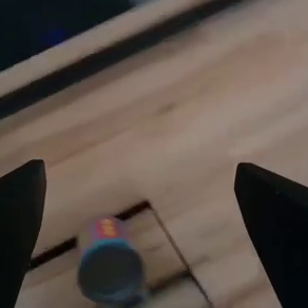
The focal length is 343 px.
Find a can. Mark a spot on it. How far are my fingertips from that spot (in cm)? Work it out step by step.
Where the fingertips would meet: at (148, 180), depth ≈ 11.0 cm
Can: at (110, 260), depth ≈ 30.7 cm
Ahead = object depth - fingertip depth = 30.7 - 11.0 = 19.7 cm
Right of the fingertips ≈ -1.6 cm
Down from the fingertips ≈ 10.7 cm
Straight-line distance = √(ahead² + right² + down²) = √(19.7² + (-1.6)² + 10.7²) = 22.5 cm
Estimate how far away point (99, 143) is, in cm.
35.6
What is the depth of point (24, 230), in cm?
8.6
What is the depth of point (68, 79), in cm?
33.3
